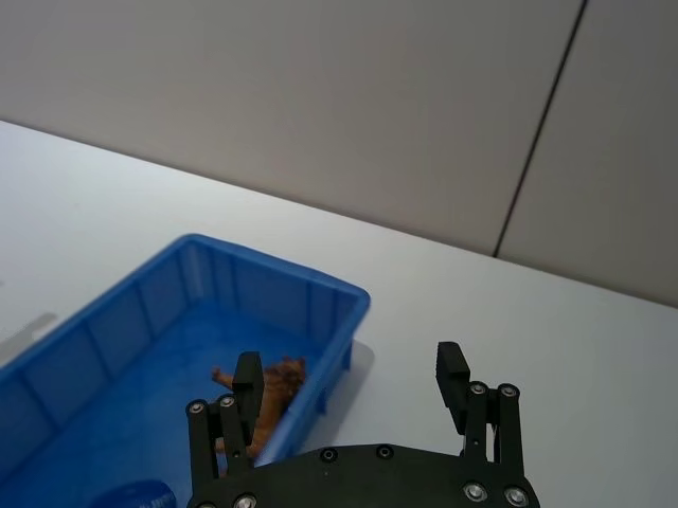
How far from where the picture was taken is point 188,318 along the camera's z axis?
0.376m

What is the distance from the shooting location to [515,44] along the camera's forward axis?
0.374 meters

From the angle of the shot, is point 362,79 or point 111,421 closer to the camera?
point 111,421

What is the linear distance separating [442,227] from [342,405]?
266mm

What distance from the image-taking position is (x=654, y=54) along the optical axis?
342 millimetres

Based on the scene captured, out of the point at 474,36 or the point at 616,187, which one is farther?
the point at 616,187

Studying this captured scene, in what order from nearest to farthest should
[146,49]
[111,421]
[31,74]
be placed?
[111,421] → [146,49] → [31,74]

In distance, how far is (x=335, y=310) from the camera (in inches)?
13.21

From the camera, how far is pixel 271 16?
1.445 feet

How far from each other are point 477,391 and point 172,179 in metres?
0.531

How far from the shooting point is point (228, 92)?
20.07 inches

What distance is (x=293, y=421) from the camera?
0.234m

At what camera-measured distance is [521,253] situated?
484 millimetres

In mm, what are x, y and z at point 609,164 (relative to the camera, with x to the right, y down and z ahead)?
(262, -87, 398)

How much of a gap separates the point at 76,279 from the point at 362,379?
0.986 feet

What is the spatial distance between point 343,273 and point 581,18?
312 millimetres

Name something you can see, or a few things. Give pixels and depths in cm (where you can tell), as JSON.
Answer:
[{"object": "brown doll", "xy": [273, 391], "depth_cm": 29.4}, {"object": "blue doll", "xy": [132, 495]}, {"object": "box", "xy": [160, 307], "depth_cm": 34.9}]

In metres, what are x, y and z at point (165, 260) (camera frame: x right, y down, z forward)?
(-0.141, 0.005, 0.342)
